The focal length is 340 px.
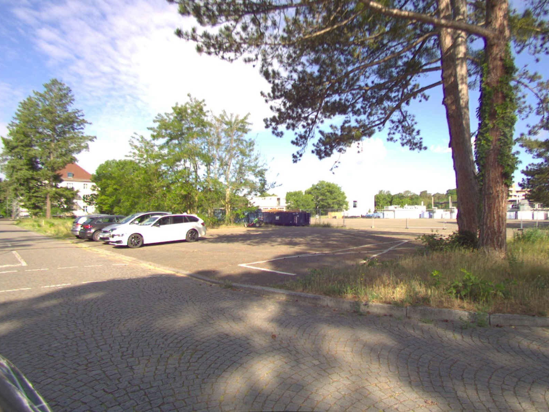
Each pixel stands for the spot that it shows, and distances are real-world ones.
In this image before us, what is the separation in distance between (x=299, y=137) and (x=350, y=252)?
5.26 m

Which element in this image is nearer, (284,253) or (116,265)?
(116,265)

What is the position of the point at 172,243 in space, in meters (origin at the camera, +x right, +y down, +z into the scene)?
(-5.08, 1.82, 17.20)

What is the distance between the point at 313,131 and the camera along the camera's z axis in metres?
14.1

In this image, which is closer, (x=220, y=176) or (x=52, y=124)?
(x=220, y=176)

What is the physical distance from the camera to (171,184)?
94.7ft

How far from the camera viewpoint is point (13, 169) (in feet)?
231

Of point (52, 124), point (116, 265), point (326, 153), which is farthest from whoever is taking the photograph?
point (52, 124)

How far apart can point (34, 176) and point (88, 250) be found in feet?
234

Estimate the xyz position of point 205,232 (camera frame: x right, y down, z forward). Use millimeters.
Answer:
(-3628, 1362, 18221)

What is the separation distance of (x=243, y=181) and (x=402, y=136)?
18460mm

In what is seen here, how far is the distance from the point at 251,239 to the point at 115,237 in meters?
6.48

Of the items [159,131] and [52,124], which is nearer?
[159,131]

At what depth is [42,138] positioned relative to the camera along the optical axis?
7179 cm

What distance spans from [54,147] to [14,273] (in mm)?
78808

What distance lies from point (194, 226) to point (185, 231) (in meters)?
0.60

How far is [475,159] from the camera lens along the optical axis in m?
9.21

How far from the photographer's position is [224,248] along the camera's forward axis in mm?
14379

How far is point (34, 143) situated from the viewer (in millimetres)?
71292

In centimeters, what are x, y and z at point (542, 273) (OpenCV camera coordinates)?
(521, 128, 650)

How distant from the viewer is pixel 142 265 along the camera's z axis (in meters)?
11.1

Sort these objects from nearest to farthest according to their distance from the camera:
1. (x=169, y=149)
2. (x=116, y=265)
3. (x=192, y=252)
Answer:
(x=116, y=265) → (x=192, y=252) → (x=169, y=149)

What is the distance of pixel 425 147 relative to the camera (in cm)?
1657
